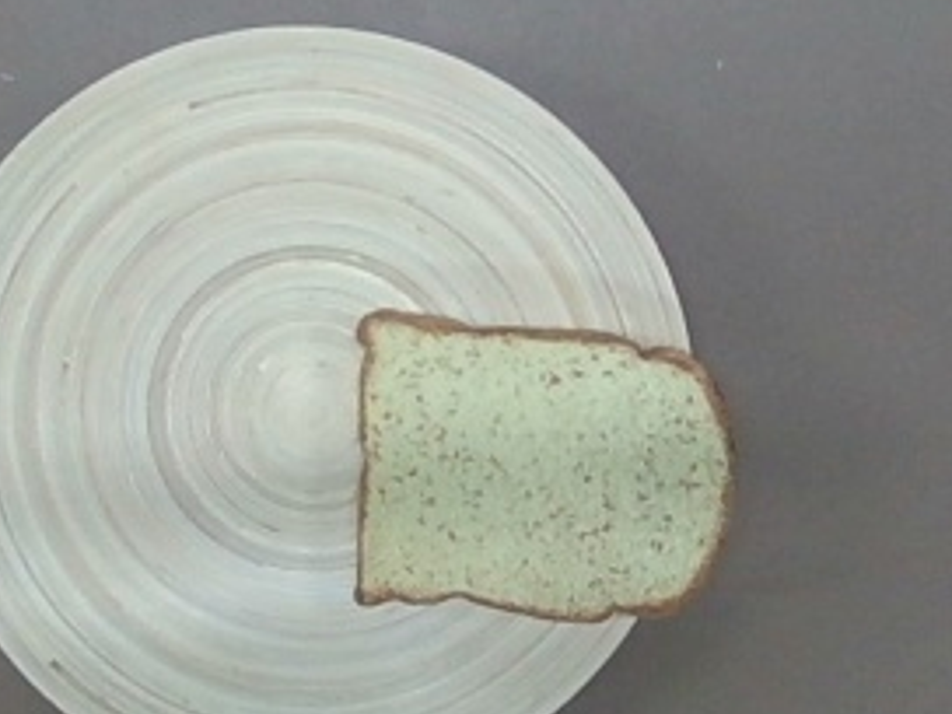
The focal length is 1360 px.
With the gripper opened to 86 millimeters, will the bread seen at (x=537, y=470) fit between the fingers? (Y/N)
N

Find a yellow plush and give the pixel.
not found

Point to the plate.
(x=148, y=425)

